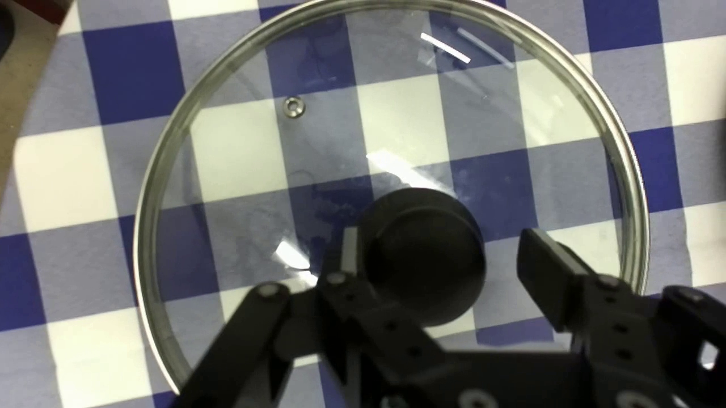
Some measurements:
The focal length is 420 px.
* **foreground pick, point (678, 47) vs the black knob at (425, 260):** The black knob at (425, 260)
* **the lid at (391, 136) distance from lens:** 205 mm
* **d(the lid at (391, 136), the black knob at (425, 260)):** 76 mm
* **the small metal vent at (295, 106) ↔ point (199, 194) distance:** 62 mm
